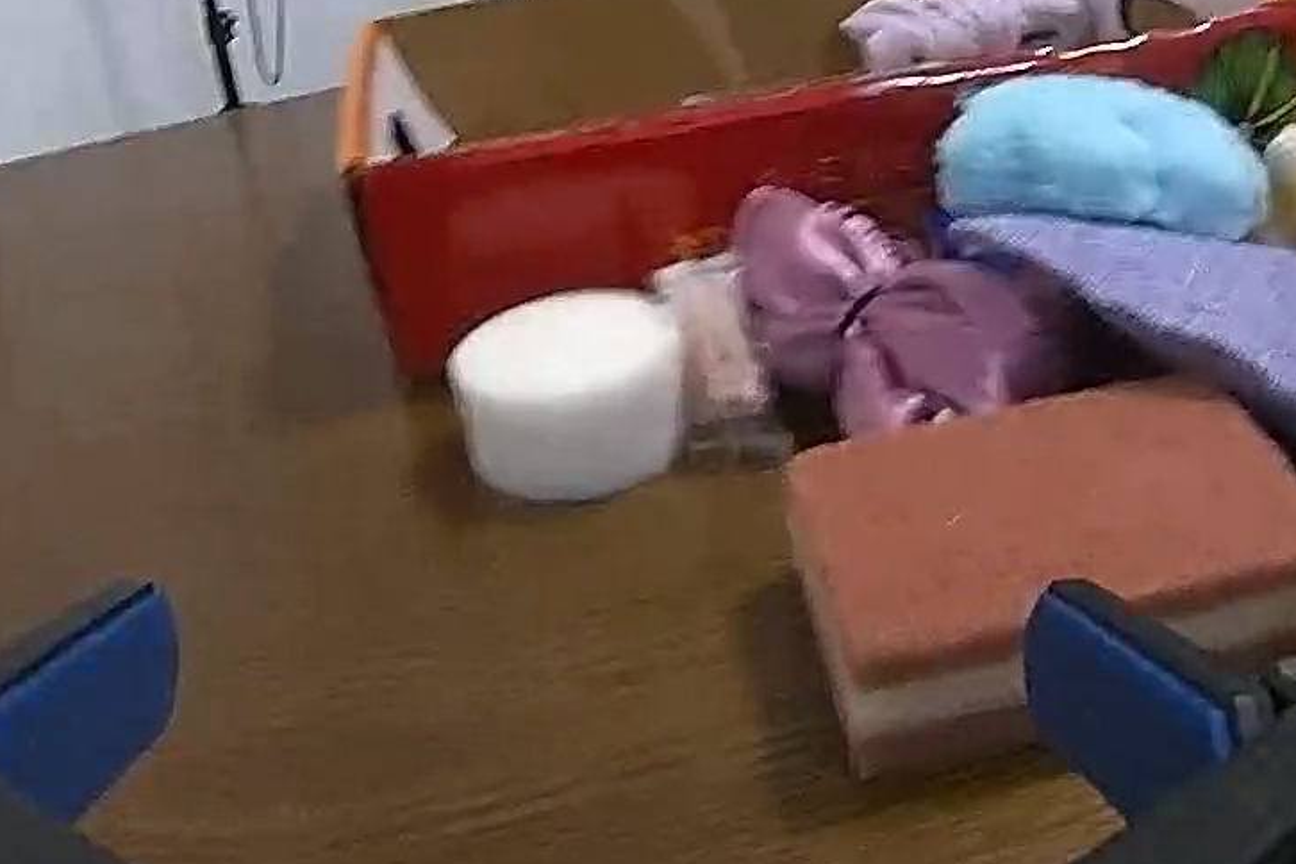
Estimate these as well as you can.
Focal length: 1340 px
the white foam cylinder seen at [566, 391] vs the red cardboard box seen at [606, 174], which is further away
The red cardboard box
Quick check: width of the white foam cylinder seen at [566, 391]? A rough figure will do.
6 centimetres
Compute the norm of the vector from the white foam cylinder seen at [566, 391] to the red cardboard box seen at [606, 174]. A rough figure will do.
8 centimetres
